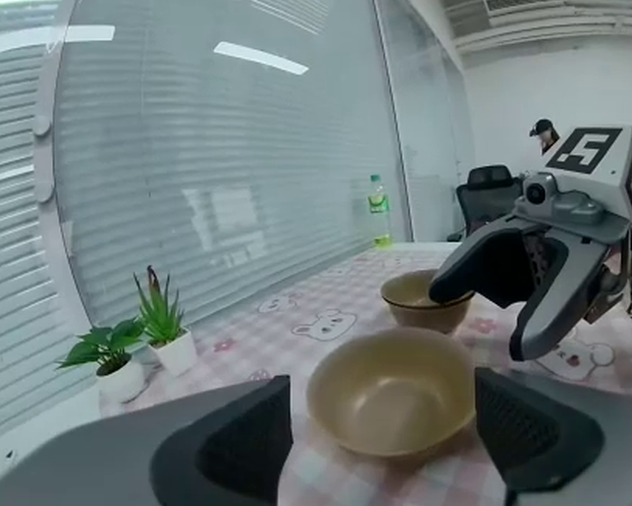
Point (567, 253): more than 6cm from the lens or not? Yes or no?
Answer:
yes
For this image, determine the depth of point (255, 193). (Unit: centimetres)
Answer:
54.1cm
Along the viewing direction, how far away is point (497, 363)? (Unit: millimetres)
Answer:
166mm
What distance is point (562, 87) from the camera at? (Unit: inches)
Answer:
55.5in
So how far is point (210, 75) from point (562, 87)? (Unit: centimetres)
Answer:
356.8cm
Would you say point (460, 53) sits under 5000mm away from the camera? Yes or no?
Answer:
yes
